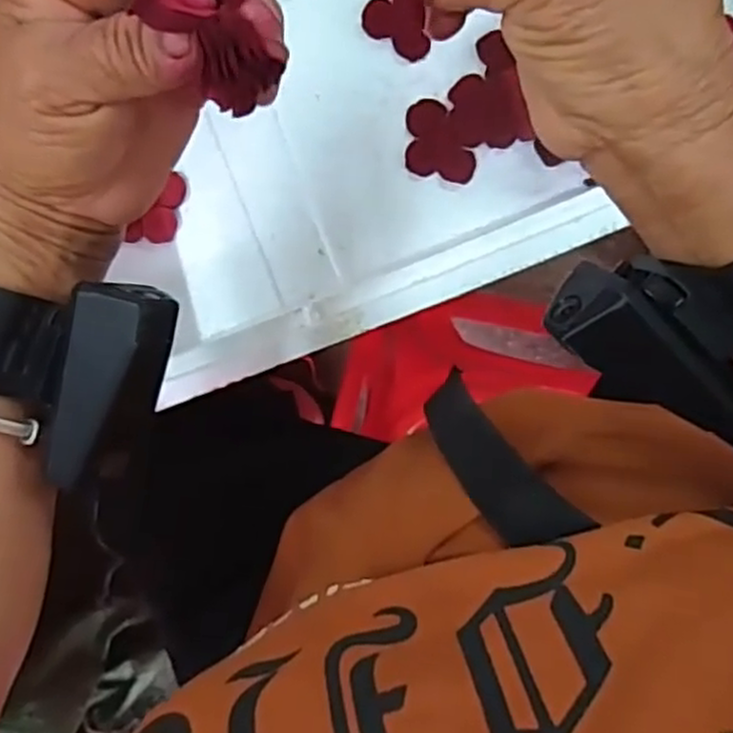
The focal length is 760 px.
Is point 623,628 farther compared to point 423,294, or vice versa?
point 423,294

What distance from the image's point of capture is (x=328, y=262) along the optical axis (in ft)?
1.569

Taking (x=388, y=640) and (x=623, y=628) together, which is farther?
(x=388, y=640)

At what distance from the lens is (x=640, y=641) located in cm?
18.9

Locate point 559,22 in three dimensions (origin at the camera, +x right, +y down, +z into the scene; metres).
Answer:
(0.050, -0.090, 0.192)

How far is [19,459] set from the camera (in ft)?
0.853

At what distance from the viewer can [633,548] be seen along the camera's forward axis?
0.217 m

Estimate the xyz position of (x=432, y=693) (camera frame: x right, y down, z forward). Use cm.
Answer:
(1.6, 8.2, 20.4)

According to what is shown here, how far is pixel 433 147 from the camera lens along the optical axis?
0.469 meters

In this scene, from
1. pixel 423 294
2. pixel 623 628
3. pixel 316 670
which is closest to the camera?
pixel 623 628

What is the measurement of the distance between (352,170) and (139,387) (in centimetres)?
26.5

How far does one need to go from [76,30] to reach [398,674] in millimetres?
205

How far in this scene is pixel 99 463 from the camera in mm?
256

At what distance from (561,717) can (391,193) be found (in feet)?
1.140

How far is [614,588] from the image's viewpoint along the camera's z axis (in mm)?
207

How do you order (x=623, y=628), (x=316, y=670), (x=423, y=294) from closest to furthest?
(x=623, y=628) < (x=316, y=670) < (x=423, y=294)

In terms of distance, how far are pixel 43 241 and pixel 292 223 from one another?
0.781 ft

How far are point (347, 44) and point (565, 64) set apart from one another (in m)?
0.300

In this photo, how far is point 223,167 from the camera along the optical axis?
47.2 centimetres

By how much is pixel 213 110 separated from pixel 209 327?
13.9 cm

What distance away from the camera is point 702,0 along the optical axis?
0.190 metres

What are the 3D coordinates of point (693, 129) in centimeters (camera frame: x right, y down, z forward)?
(8.8, -6.5, 20.5)
